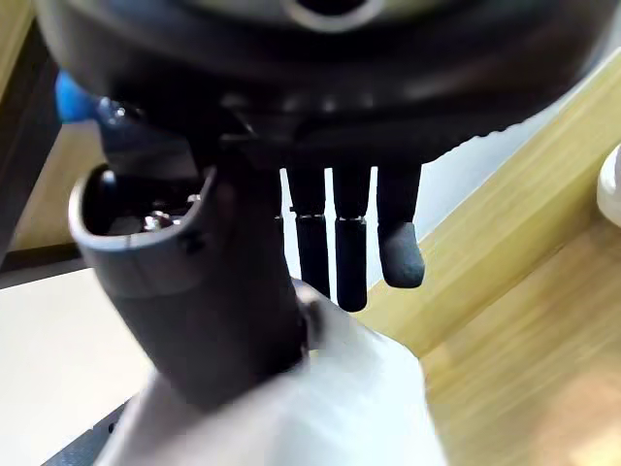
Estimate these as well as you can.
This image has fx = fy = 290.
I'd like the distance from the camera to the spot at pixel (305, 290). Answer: 9.0 centimetres from the camera.
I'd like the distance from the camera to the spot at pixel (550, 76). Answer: 5.1 centimetres from the camera.
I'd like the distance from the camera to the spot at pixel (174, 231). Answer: 4.7 centimetres from the camera.
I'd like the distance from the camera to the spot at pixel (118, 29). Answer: 4.0 centimetres from the camera.
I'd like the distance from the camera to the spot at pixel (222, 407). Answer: 6.2 centimetres from the camera.
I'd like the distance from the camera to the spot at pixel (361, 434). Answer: 6.6 centimetres from the camera.
